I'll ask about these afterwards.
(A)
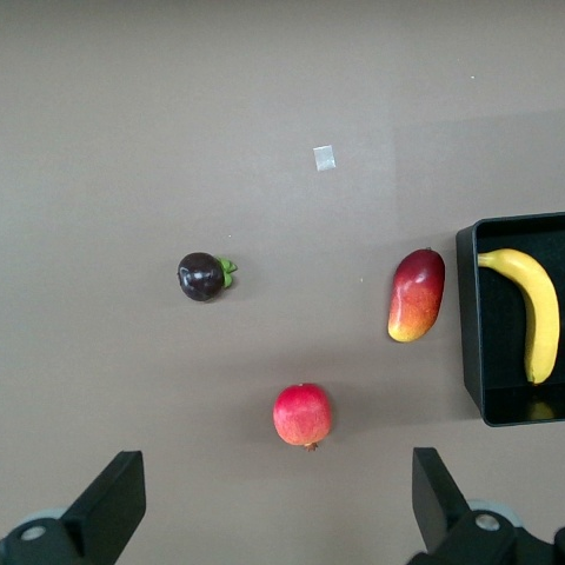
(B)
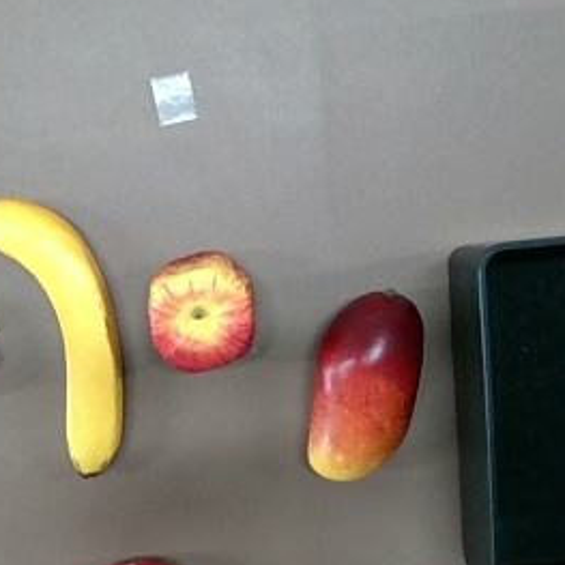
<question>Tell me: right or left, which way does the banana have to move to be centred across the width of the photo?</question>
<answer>right</answer>
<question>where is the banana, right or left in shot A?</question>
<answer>right</answer>
